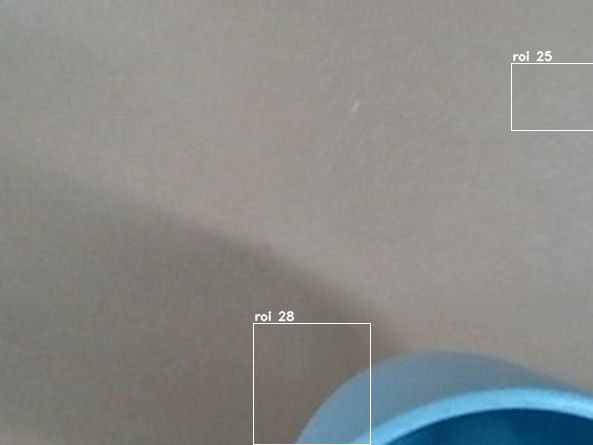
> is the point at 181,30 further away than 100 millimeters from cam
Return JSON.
{"value": true}
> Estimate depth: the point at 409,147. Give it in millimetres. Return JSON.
{"value_mm": 250}
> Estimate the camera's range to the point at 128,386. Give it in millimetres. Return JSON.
{"value_mm": 259}
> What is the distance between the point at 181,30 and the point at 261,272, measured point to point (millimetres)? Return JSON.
{"value_mm": 71}
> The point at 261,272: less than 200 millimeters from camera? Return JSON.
{"value": false}
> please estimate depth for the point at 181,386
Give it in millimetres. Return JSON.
{"value_mm": 259}
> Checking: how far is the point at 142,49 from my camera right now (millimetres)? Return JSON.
{"value_mm": 248}
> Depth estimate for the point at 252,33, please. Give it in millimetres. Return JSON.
{"value_mm": 248}
